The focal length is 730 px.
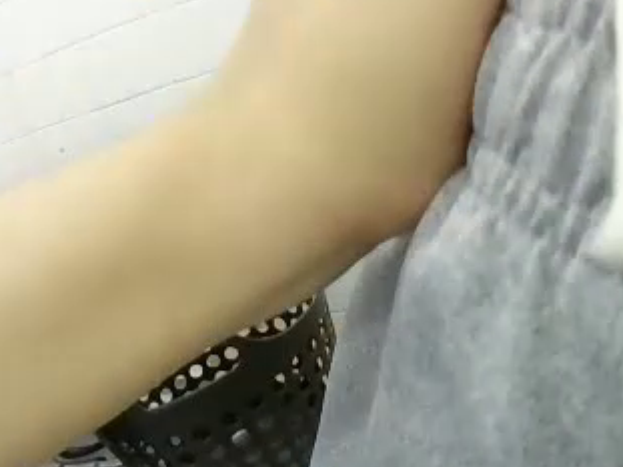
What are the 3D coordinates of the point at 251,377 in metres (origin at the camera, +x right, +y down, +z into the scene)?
(-0.043, 0.100, 0.502)

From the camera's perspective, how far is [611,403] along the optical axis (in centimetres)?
9.3

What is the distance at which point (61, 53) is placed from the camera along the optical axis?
194.5cm

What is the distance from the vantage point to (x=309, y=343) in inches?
21.76

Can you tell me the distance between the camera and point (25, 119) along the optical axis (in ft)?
6.738

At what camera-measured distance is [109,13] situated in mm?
1868

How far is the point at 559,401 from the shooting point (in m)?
0.098

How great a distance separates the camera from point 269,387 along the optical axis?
1.695 ft

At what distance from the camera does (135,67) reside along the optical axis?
6.292 feet

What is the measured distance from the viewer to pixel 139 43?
6.190 ft
